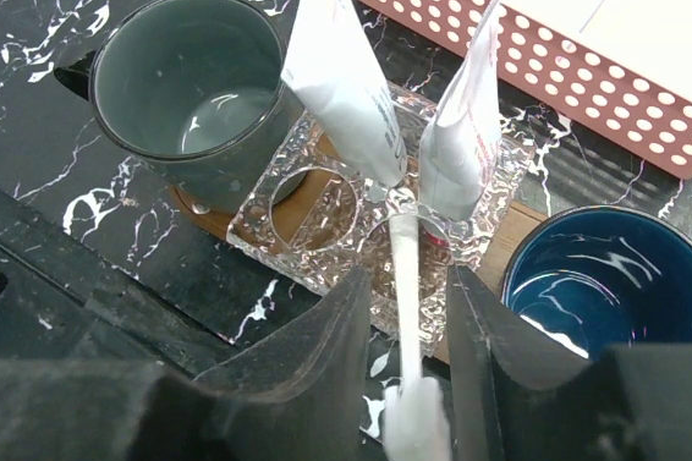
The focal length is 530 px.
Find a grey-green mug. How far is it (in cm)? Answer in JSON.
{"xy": [196, 105], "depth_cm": 31.2}
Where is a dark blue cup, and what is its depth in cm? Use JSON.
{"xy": [610, 280], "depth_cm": 26.7}
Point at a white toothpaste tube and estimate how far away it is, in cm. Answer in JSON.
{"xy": [333, 75], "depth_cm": 15.5}
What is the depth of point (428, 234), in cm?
22.5
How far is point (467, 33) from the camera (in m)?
0.339
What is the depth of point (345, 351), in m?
0.106
